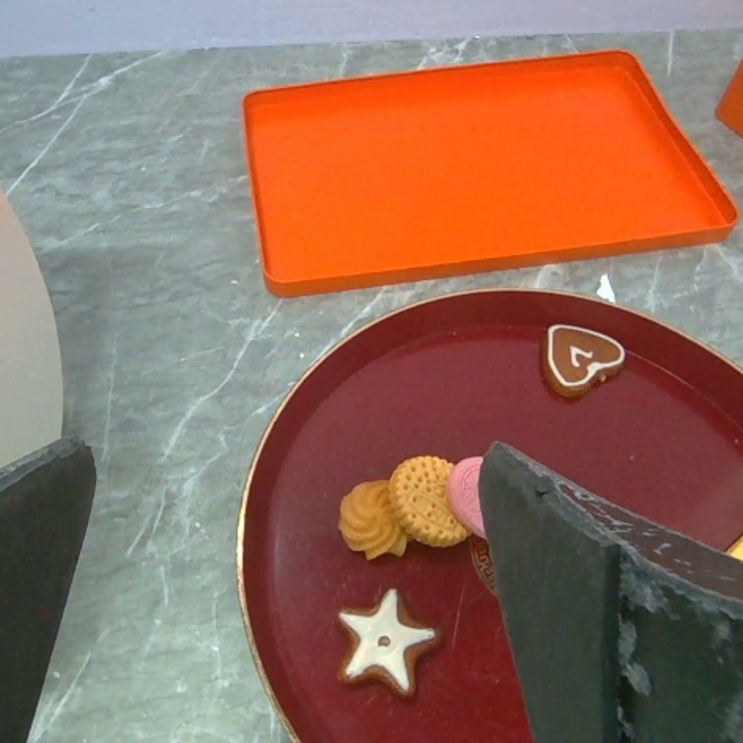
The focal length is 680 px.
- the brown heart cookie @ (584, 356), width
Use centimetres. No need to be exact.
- I'd estimate 4 cm.
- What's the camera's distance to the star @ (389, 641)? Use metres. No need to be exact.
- Maybe 0.31 m.
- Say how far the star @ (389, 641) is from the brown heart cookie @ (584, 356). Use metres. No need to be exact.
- Around 0.20 m, point to point.
